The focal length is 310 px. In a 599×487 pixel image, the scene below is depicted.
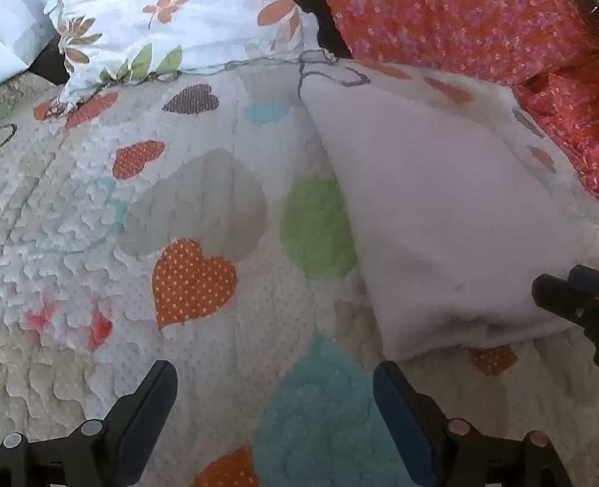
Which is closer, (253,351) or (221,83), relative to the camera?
(253,351)

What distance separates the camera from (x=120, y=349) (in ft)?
0.46

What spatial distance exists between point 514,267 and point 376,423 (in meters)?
0.12

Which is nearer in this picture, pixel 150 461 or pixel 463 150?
pixel 150 461

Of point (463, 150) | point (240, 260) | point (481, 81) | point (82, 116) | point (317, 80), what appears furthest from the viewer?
point (481, 81)

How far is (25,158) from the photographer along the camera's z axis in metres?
0.26

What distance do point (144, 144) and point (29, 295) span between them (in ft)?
0.61

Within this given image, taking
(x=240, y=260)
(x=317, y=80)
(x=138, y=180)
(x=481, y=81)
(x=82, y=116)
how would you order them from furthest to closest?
1. (x=481, y=81)
2. (x=82, y=116)
3. (x=317, y=80)
4. (x=138, y=180)
5. (x=240, y=260)

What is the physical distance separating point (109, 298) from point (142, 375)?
0.06 meters

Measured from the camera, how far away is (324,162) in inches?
9.90

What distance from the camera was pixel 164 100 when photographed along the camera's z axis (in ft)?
1.08

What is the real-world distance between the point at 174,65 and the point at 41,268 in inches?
13.18

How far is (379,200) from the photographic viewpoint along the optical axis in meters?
0.16

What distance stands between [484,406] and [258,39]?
1.598 feet

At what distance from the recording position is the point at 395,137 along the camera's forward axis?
0.20 m

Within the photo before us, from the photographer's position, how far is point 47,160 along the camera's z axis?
255 millimetres

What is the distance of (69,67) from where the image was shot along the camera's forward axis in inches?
12.91

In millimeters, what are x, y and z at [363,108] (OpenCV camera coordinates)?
(54, -111, 230)

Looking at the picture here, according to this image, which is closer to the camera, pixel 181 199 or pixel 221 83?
pixel 181 199

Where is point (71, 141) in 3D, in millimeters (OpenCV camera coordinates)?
(-268, -134, 279)

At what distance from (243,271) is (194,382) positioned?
0.07m

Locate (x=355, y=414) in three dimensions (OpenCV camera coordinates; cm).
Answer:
(2.8, 8.1, 12.9)

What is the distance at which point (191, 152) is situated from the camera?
262 mm
